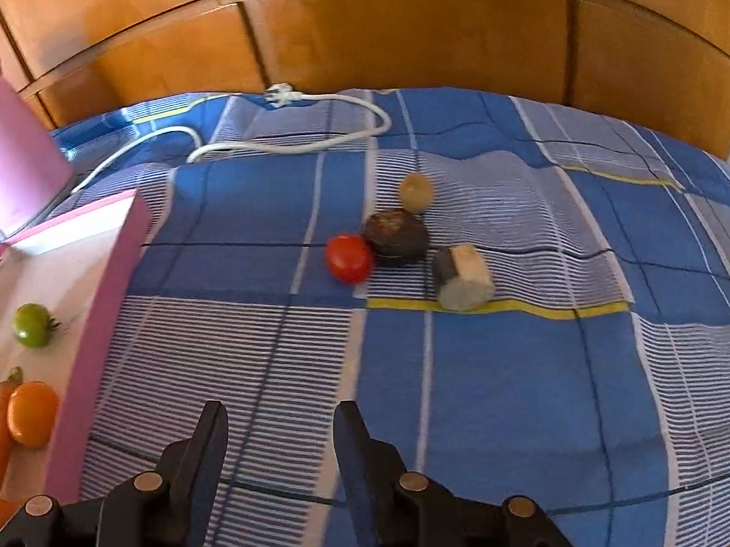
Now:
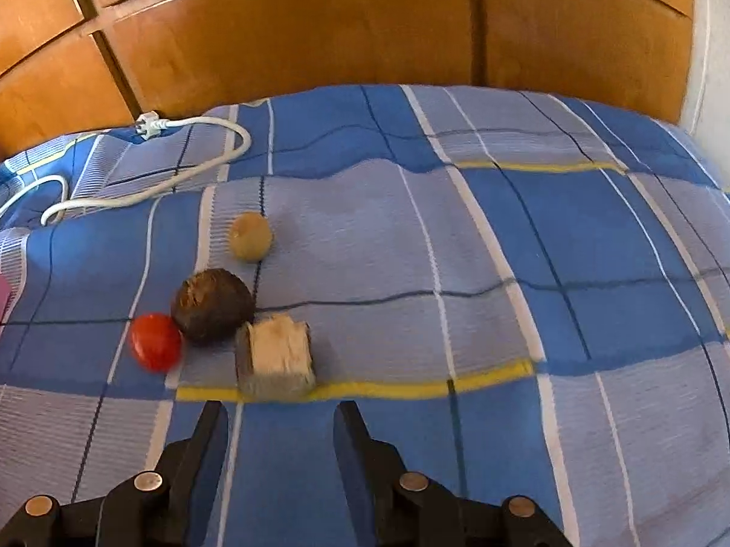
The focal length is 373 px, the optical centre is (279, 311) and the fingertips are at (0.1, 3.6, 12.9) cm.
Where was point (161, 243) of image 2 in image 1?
[327, 189]
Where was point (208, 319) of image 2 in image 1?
[402, 245]
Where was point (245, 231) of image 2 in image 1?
[417, 186]
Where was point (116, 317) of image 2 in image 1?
[290, 242]
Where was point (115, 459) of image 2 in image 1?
[308, 357]
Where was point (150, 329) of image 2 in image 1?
[350, 247]
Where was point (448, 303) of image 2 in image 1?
[567, 259]
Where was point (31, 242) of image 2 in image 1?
[181, 174]
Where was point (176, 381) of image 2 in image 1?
[365, 294]
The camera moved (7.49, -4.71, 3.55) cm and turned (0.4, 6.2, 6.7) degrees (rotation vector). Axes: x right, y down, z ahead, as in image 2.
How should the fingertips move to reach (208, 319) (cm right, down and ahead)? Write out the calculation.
Match in image 1: (402, 245)
Lens distortion: small
Without the rotation = (402, 245) rotated by (-0.4, -6.2, -6.7) degrees = (351, 238)
Shift in x = 351 - 208 = 143 px
Pixels from centre = 351 - 279 = 72 px
Depth = (focal length × move right - pixels from centre × move ahead) / shift = (373 × 7.49 - 72 × 3.55) / 143 = (2793.77 - 255.6) / 143 = 2538.17 / 143 = 17.7 cm
Right of the camera = (x - centre x) × depth / focal length = (208 - 279) × 17.7 / 373 = -3.4 cm
Down from the camera = (y - centre y) × depth / focal length = (319 - 311) × 17.7 / 373 = 0.4 cm
Offset = (right, down, depth) - fingertips = (-3.4, 0.4, 17.7) - (0.1, 3.6, 12.9) = (-3.5, -3.2, 4.8) cm
Between the fingers? no
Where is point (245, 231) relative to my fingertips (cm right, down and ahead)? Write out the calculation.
Match in image 1: (417, 186)
Lens distortion: too large to triangulate
Depth ≈ 20.1 cm
Right of the camera = (x - centre x) × depth / focal length = (245 - 279) × 20.1 / 373 = -1.8 cm
Down from the camera = (y - centre y) × depth / focal length = (231 - 311) × 20.1 / 373 = -4.3 cm
Offset = (right, down, depth) - fingertips = (-1.8, -4.3, 20.1) - (0.1, 3.6, 12.9) = (-1.9, -7.9, 7.2) cm
Between the fingers? no
